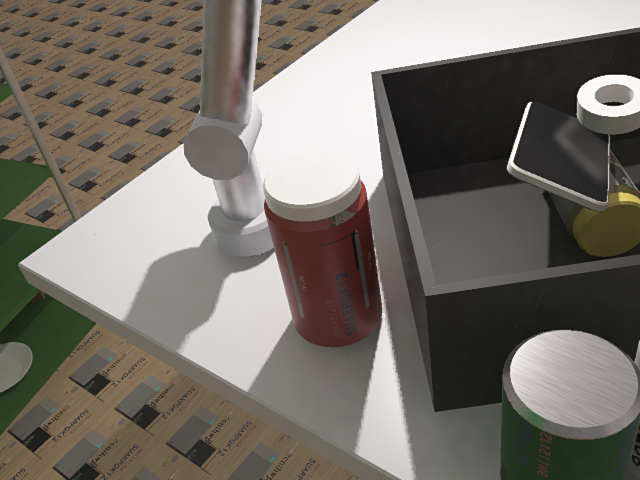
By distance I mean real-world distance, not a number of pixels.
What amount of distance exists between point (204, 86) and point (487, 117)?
28.4 cm

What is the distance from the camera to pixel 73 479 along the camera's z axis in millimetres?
1292

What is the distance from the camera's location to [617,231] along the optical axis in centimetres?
57.4

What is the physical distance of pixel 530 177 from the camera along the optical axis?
507 millimetres

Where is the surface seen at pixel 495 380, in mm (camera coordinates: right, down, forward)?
(122, 98, 491)

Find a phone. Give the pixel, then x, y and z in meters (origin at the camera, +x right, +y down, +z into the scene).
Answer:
(562, 157), at (0.188, -0.064, 0.546)

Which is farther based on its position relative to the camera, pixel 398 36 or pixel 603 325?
pixel 398 36

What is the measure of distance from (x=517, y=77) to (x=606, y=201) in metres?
0.206

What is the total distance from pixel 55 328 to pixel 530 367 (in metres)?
1.393

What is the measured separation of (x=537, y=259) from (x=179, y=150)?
1.450 ft

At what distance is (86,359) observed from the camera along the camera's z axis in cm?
151.7

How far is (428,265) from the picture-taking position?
45.4cm

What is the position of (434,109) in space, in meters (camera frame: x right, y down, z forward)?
(0.111, -0.126, 0.683)

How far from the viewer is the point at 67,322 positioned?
159.3cm

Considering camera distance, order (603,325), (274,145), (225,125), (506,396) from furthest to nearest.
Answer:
(274,145)
(225,125)
(603,325)
(506,396)

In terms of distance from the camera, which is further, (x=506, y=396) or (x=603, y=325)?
(x=603, y=325)

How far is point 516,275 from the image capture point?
1.428 ft

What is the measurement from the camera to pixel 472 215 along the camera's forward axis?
66.5 centimetres
